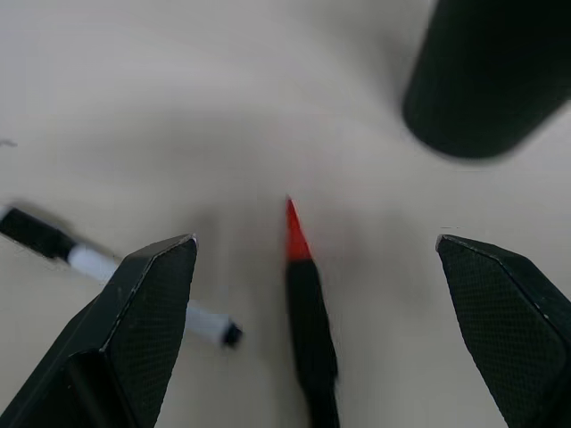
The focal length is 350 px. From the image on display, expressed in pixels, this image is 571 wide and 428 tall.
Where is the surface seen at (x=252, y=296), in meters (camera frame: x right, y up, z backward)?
(-0.013, -0.030, -0.134)

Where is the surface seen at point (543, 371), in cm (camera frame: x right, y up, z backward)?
(4.4, -2.7, -6.1)

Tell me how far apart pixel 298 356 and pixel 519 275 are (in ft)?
0.254

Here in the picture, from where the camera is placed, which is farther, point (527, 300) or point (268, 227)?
point (268, 227)

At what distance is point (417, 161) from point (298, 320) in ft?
0.307

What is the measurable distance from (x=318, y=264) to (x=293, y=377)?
42 mm

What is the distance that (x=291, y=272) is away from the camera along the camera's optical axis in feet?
0.450

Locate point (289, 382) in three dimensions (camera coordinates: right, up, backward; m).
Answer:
(0.001, -0.057, -0.121)

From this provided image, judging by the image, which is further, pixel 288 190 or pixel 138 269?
pixel 288 190

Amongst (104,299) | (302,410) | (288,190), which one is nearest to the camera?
(104,299)

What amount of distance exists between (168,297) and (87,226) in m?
0.088

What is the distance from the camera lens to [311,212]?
15.0 centimetres

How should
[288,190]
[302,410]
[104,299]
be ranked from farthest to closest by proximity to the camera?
1. [288,190]
2. [302,410]
3. [104,299]

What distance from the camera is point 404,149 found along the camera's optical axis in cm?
16.9

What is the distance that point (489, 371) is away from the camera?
0.252 ft

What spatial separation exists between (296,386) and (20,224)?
0.403 feet

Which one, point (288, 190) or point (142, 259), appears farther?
point (288, 190)

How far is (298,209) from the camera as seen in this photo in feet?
0.493

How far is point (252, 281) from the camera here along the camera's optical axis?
13.6 cm

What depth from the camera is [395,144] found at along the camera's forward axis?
0.170 meters

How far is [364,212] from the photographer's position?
150 millimetres

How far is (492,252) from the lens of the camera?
0.259 feet

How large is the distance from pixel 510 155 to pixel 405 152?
0.169 ft
